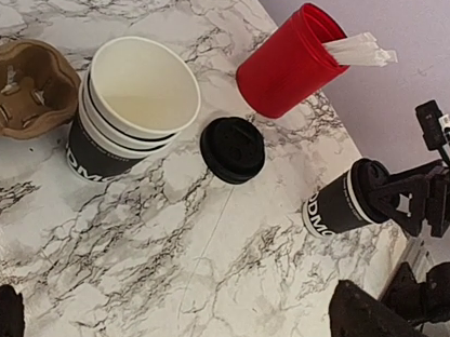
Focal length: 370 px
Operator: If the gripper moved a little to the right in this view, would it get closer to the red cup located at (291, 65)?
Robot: yes
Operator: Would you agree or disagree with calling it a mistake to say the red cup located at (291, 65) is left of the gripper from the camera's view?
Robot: agree
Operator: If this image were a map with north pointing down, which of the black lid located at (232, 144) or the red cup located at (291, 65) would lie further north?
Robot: the black lid
